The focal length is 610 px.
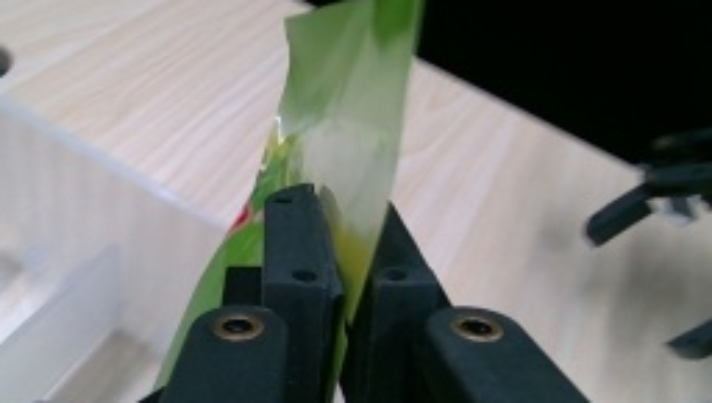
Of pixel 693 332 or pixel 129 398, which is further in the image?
pixel 693 332

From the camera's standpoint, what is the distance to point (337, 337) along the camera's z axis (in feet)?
0.283

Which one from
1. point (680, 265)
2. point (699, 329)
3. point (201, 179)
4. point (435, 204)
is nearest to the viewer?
point (699, 329)

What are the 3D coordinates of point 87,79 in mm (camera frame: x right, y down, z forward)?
(-182, -83, 394)

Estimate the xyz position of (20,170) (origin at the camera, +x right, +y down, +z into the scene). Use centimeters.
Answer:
(-14.6, -1.4, 24.8)

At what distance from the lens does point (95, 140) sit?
0.358 m

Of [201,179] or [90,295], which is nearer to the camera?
[90,295]

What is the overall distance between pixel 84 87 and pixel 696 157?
0.373 metres

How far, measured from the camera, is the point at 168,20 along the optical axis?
1.536ft

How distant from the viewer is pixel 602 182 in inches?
19.32

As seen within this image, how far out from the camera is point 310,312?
0.272 ft

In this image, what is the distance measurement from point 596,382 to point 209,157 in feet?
0.858

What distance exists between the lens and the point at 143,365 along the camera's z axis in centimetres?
26.7

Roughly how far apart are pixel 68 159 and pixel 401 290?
194mm

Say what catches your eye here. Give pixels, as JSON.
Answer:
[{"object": "bag", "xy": [357, 112]}]

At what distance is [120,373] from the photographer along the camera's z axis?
0.261 metres

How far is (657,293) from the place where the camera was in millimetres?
419

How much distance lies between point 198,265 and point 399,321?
16.4 centimetres
